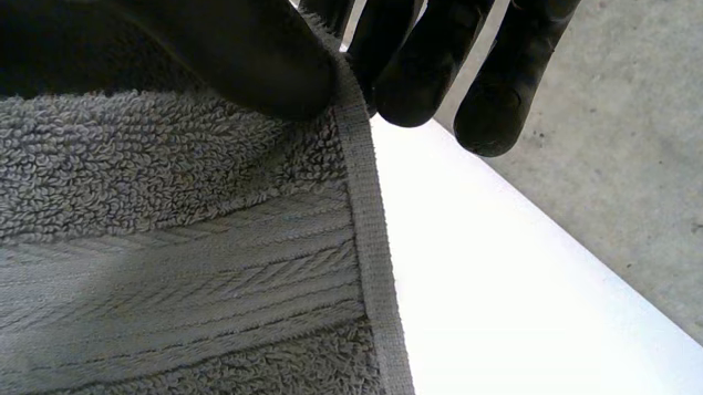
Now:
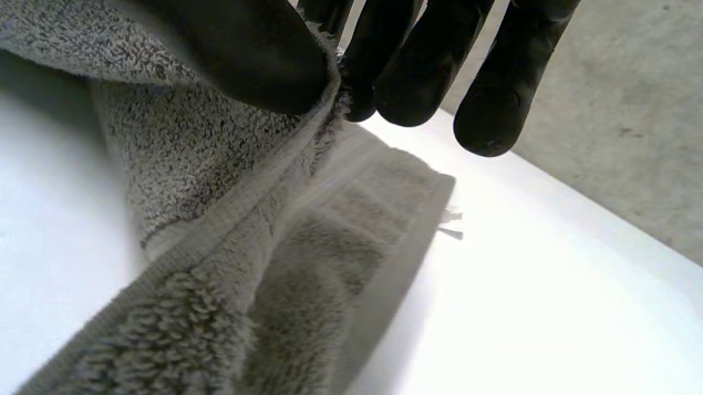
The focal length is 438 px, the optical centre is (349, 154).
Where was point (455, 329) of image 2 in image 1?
out of view
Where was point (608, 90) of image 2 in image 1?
[686, 176]
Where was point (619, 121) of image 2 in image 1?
[694, 214]
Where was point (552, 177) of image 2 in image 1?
[600, 261]
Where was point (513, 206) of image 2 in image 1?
[549, 306]
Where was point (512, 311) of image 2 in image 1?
out of view
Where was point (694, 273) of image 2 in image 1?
out of view
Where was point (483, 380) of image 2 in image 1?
out of view
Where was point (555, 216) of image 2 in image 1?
[598, 322]
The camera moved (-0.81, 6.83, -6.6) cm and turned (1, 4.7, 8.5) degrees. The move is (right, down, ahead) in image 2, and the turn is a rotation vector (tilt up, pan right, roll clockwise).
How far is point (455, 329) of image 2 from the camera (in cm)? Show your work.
Same point in image 1: out of view, so can't triangulate
Depth by eye ~ 29.8 cm
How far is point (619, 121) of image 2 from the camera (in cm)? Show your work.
Same point in image 1: (694, 214)
Lens distortion: small
Without the rotation = (694, 214) rotated by (-1, -4.7, -8.5) degrees = (645, 172)
Shift in y = 172 - 121 = 51 px
Pixels from centre = 172 - 154 = 18 px
Depth = (focal length * move down - pixels from centre * move ahead) / shift = (438 * 6.83 - 18 * (-6.6)) / 51 = (2991.54 - (-118.8)) / 51 = 3110.34 / 51 = 61.0 cm
